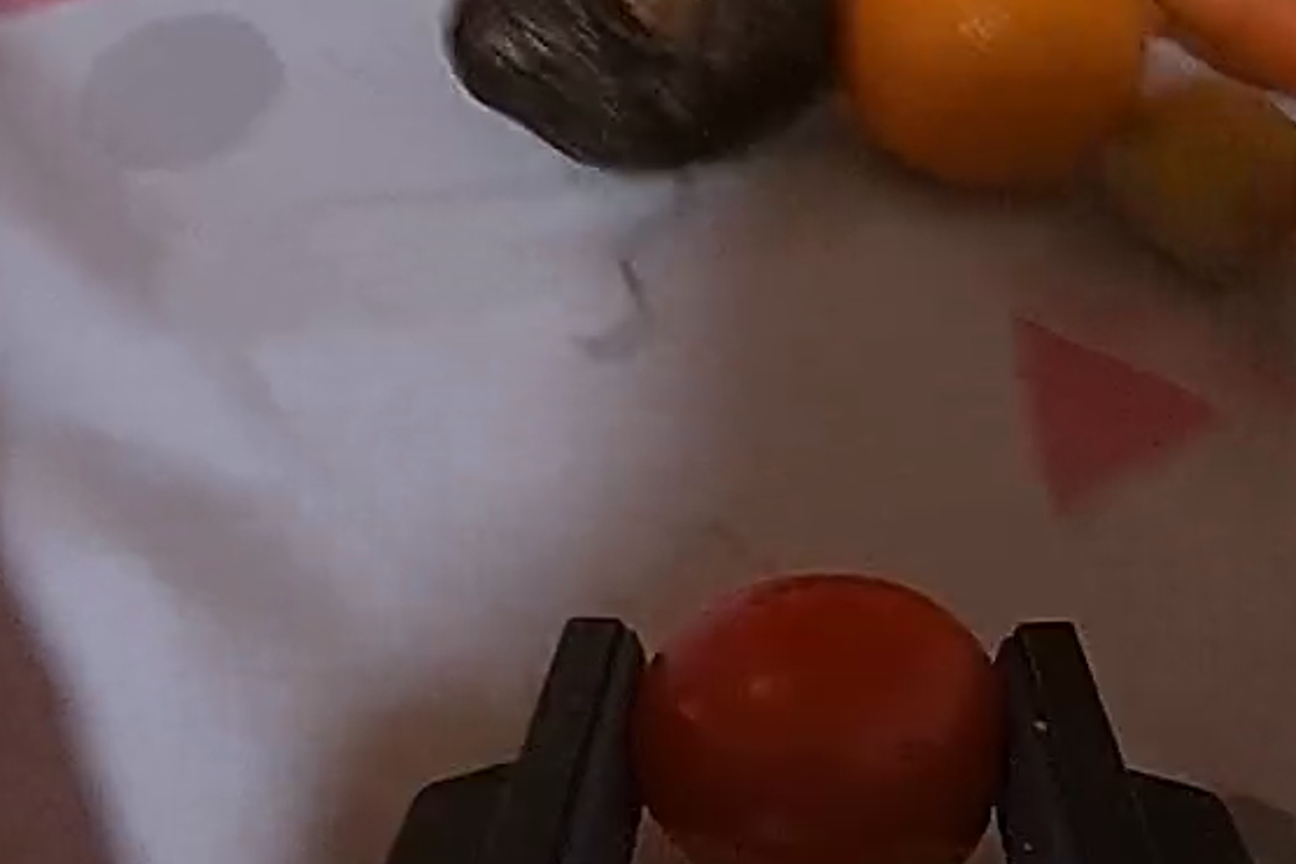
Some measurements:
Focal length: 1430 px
Question: Relative to the photo, should the red tomato located at (816, 755) be pushed down or up so it arrives at the small brownish fruit located at (1201, 175)?
Answer: Up

Question: To place the small brownish fruit located at (1201, 175) at the horizontal centre of the image, should we move it left or right?
Answer: Left

Question: Along the camera's depth axis, is the red tomato located at (816, 755) farther or closer than the small brownish fruit located at (1201, 175)?
Answer: Closer

Question: Looking at the picture, would you say the red tomato located at (816, 755) is left or right of the small brownish fruit located at (1201, 175)?
Answer: Left

